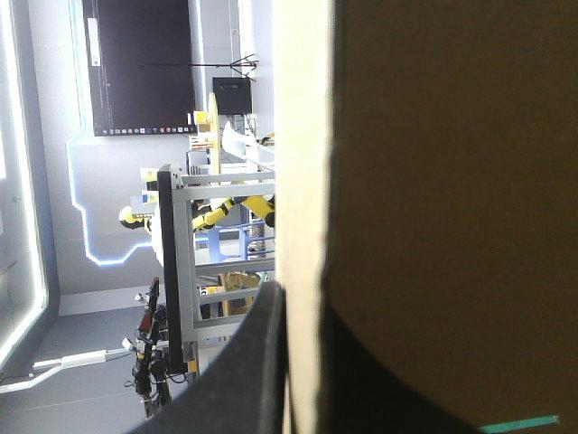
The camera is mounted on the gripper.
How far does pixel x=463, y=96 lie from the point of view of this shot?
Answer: 8.5 centimeters.
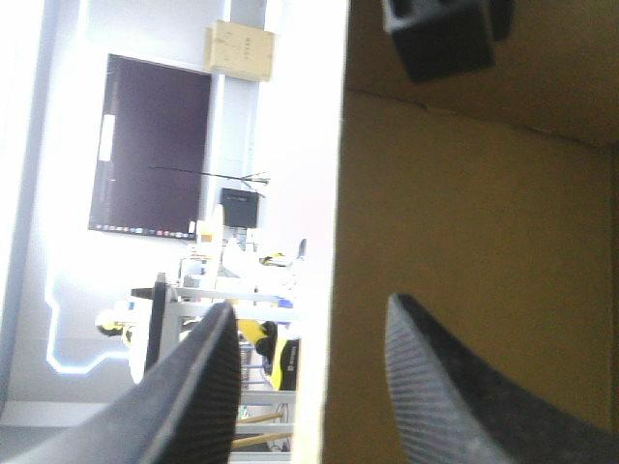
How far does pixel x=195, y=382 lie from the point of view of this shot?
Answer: 8.2 centimeters.
